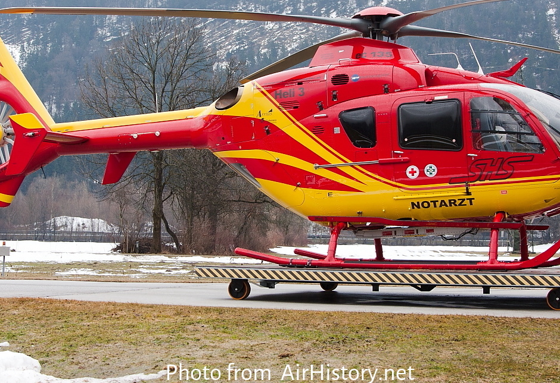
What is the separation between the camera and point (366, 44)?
1261 centimetres

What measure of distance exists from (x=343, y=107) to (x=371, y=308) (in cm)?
369

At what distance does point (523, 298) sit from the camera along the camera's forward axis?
12433 millimetres

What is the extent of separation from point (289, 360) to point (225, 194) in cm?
3271

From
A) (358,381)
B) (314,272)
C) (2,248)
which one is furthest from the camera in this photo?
(2,248)

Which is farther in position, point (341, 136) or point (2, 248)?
point (2, 248)

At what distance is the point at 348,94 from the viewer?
1235cm

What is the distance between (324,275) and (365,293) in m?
2.54

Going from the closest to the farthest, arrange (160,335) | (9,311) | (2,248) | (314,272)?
(160,335) → (9,311) → (314,272) → (2,248)

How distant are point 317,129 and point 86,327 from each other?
6.00 meters

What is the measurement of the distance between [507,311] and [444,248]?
46734 millimetres

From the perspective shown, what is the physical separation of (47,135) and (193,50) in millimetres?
25965

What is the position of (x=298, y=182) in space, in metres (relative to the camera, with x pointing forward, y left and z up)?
(12.94, -0.35, 0.17)

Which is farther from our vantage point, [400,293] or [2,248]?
[2,248]

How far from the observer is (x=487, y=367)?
588 centimetres

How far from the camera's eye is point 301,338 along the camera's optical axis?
7514 mm

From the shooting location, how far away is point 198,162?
37.4 meters

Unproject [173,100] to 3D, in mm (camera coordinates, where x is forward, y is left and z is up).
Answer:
(38107, 5984, 5118)

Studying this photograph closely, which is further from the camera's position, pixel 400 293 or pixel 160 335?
pixel 400 293

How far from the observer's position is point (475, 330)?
808 cm

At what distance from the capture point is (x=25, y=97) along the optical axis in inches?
661

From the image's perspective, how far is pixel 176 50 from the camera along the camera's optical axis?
3929 centimetres

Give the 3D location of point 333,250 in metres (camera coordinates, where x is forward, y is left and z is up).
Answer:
(12.43, -0.98, -1.07)
